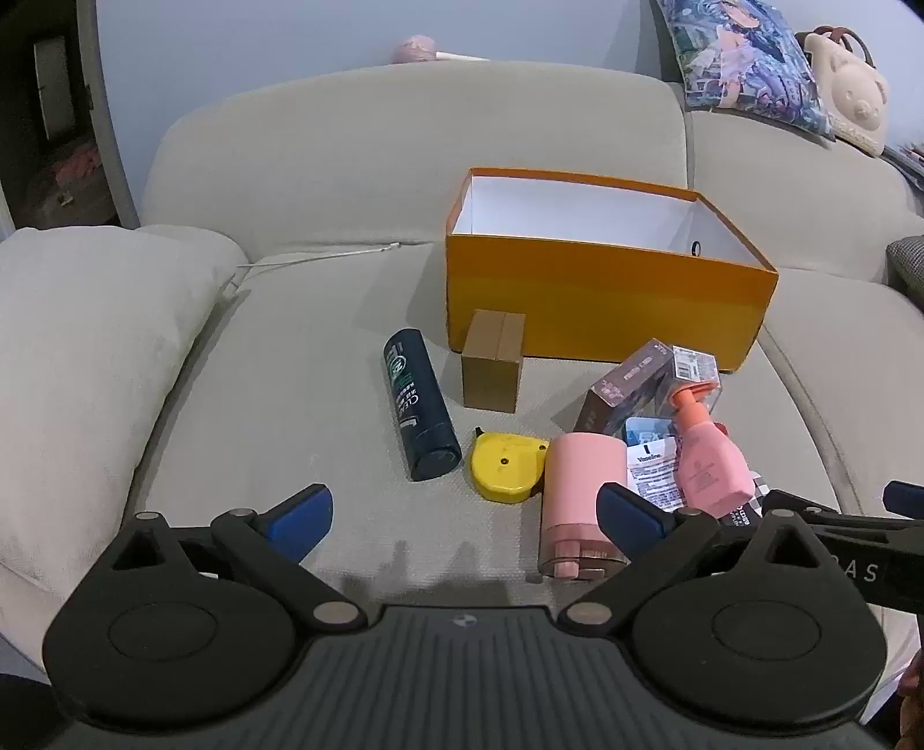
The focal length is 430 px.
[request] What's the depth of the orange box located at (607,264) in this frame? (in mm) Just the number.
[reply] 305
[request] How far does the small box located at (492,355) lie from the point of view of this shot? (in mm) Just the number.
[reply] 325
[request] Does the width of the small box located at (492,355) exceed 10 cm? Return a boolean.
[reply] False
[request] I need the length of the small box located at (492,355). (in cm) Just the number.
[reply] 8.1
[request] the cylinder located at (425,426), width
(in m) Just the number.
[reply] 0.040
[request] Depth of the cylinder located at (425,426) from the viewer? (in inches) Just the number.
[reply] 12.4
